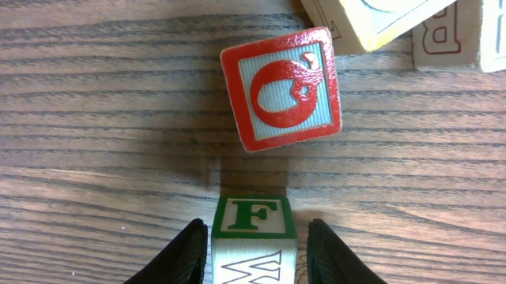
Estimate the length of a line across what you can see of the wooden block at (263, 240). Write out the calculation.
Physical span ≈ 2.7 cm
Endpoints: (211, 240), (296, 240)
Span in pixels = 296 - 211 = 85 px
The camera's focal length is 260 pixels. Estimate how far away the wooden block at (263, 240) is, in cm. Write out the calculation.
Distance = focal length * physical span / span in pixels = 260 * 2.7 / 85 = 8.3 cm
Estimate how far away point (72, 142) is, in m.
0.104
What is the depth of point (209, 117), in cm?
10.2
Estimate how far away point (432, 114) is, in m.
0.103
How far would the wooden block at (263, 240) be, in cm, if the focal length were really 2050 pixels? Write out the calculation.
Distance = focal length * physical span / span in pixels = 2050 * 2.7 / 85 = 65.1 cm
